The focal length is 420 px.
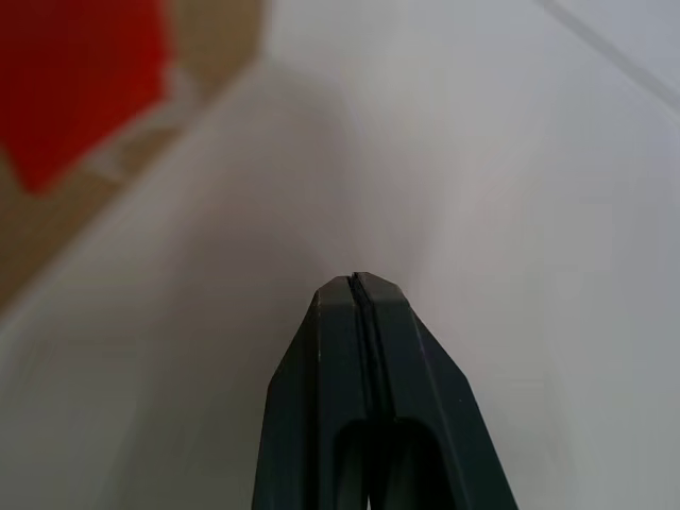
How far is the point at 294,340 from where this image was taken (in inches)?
2.74

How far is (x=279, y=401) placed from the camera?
0.199 ft

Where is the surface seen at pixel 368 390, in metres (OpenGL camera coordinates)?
(0.005, -0.020, -0.060)

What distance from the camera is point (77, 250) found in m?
0.099

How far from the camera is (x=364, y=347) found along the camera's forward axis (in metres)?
0.066

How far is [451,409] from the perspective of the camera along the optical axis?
58mm

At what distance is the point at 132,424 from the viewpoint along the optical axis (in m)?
0.081

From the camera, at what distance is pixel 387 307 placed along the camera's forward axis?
71 millimetres

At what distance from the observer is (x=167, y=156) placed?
0.377 ft

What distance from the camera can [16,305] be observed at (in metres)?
0.091
